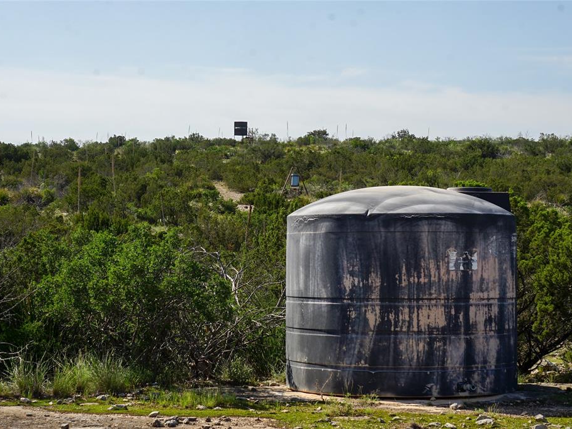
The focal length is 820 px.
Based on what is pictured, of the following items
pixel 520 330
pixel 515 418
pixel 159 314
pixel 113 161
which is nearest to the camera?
pixel 515 418

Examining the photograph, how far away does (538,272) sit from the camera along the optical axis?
1514 centimetres

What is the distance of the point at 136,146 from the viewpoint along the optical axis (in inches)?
2440

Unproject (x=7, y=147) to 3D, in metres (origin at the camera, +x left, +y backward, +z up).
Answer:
(17.89, -52.97, 4.31)

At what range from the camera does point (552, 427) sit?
32.4ft

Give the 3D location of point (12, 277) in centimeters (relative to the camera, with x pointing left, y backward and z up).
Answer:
(490, -1474, -112)

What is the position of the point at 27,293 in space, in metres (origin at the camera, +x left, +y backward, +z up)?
(4.29, -13.65, -1.31)

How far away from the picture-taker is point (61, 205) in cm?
3543

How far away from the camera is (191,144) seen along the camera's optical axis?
64468mm

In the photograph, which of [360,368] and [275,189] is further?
[275,189]

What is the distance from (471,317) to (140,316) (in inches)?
204

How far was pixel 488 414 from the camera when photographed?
10485mm

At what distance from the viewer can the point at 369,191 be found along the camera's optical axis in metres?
12.7

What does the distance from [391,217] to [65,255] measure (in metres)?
6.61

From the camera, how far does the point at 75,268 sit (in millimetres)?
13150

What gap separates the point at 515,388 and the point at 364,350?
8.82ft

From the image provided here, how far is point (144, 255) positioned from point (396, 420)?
512 cm

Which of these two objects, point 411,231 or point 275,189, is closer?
point 411,231

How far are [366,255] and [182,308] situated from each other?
3428mm

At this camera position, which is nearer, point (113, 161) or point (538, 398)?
point (538, 398)

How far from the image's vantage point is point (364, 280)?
11.6m

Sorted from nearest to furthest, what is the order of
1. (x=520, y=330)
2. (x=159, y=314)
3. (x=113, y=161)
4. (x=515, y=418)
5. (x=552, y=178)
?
(x=515, y=418), (x=159, y=314), (x=520, y=330), (x=552, y=178), (x=113, y=161)

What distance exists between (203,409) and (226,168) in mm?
35638
